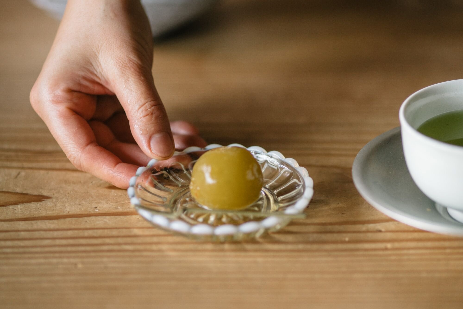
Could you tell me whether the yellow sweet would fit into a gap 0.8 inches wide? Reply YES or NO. NO
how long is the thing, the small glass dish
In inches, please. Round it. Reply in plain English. 5 inches, roughly.
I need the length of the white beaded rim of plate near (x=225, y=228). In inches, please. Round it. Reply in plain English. around 4 inches
